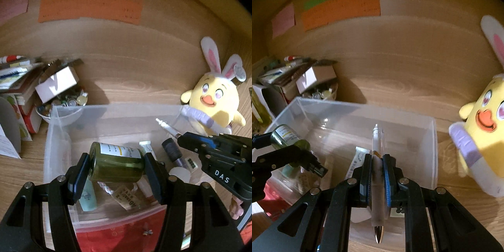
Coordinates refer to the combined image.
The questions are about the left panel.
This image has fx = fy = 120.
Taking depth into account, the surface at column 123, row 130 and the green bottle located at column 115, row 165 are 14 centimeters apart.
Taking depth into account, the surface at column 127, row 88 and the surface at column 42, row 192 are 28 centimeters apart.
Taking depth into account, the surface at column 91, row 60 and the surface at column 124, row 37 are 8 centimeters apart.
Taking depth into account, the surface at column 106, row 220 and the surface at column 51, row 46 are 32 centimeters apart.
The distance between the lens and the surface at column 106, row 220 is 13 centimeters.
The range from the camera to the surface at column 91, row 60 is 22 centimeters.
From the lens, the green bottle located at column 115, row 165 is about 10 centimeters away.
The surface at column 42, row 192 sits 6 centimeters from the camera.
